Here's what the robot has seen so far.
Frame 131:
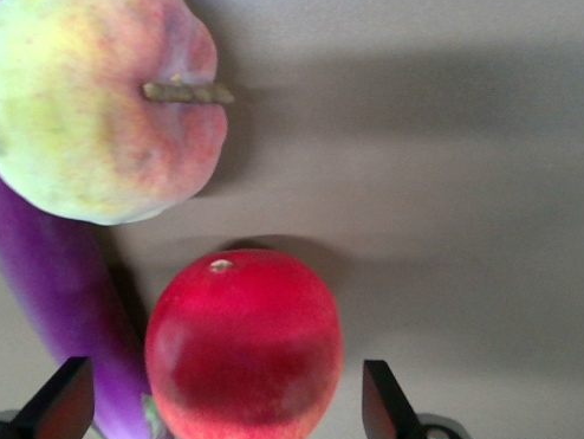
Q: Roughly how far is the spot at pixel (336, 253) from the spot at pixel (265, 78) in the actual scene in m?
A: 0.080
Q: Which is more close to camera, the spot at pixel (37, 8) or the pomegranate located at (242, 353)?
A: spot at pixel (37, 8)
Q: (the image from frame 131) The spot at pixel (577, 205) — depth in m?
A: 0.183
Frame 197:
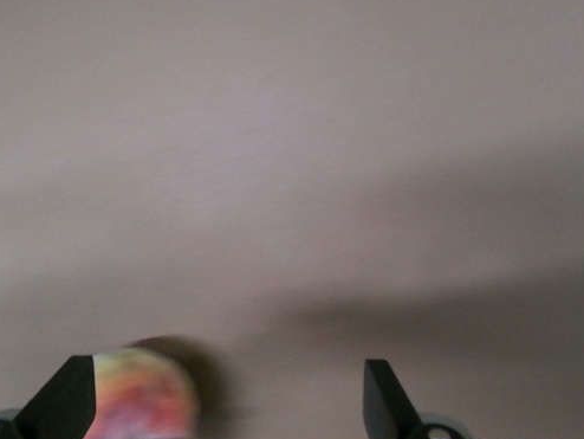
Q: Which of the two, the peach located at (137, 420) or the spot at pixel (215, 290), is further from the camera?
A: spot at pixel (215, 290)
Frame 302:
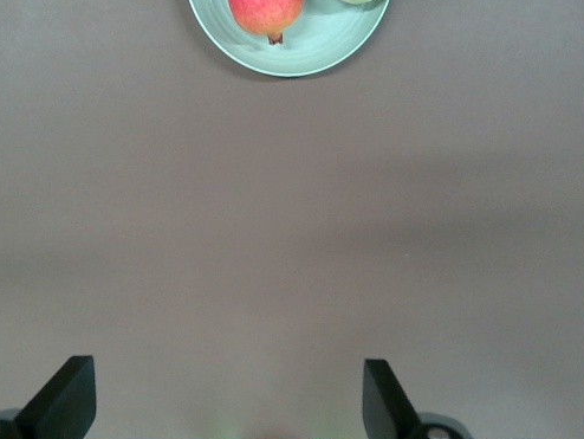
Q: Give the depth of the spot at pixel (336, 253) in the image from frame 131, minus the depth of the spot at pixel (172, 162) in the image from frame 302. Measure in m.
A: -0.342
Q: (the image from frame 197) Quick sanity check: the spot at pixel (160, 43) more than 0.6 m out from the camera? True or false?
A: false
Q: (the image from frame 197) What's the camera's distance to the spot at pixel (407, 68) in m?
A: 0.218
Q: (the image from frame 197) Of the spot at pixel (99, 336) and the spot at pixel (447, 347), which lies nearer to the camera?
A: spot at pixel (447, 347)
